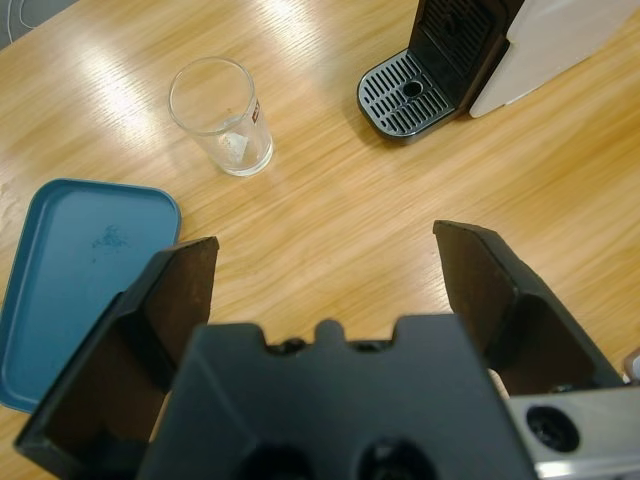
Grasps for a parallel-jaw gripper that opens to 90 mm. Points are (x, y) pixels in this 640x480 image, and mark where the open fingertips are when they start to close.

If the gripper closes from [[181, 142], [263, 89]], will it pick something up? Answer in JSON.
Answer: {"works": true}

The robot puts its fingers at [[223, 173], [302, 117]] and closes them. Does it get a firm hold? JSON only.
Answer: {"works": false, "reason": "slips"}

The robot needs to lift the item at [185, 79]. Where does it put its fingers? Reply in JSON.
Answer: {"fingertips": [[175, 133], [263, 86]]}

